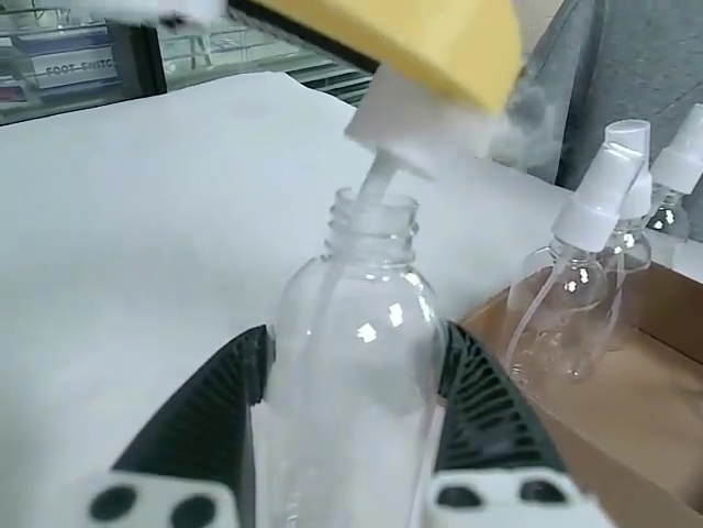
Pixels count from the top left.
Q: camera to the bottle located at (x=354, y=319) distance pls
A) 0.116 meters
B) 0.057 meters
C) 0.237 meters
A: A)
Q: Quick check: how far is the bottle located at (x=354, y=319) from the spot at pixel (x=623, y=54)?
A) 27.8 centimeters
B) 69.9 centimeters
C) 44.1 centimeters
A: C)
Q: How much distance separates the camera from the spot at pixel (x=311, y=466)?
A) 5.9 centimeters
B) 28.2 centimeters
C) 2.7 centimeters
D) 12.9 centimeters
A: D)
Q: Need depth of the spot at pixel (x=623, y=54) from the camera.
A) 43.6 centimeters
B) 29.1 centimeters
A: A)
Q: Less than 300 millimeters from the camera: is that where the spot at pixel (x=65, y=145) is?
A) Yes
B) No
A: B)
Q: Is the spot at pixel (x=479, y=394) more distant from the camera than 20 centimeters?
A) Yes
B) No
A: B)
